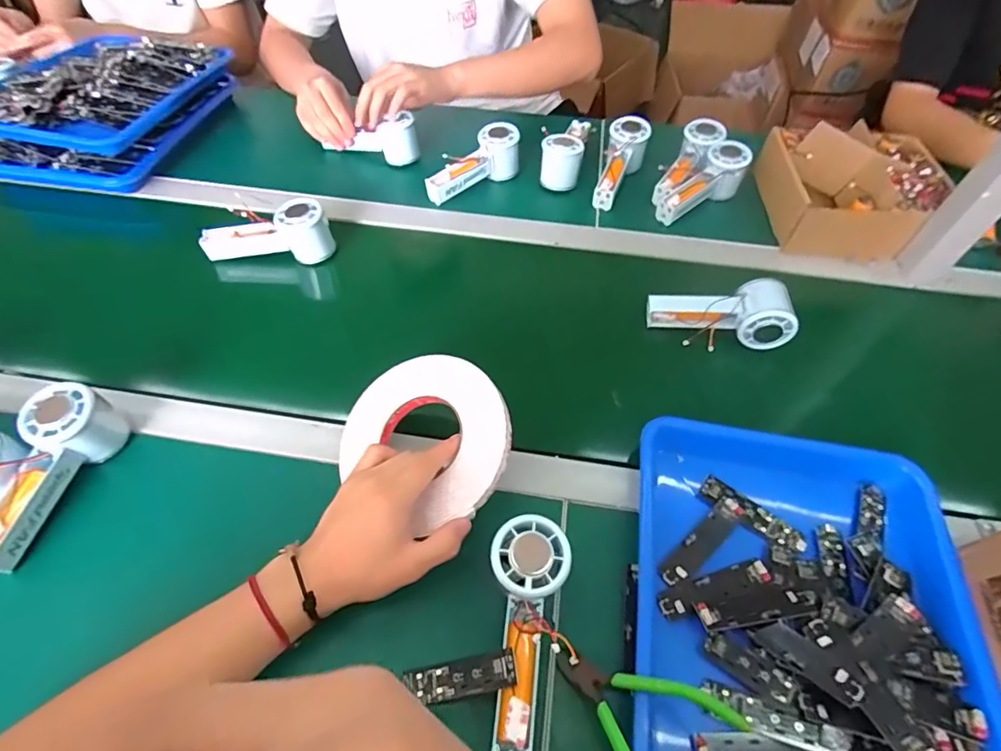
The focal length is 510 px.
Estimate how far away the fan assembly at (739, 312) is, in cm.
55.9
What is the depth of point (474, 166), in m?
0.695
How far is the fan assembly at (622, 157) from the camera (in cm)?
72.6
